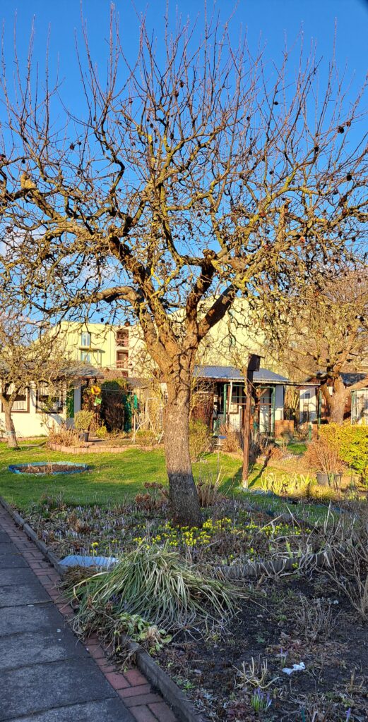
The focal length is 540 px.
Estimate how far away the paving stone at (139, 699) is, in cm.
314.8
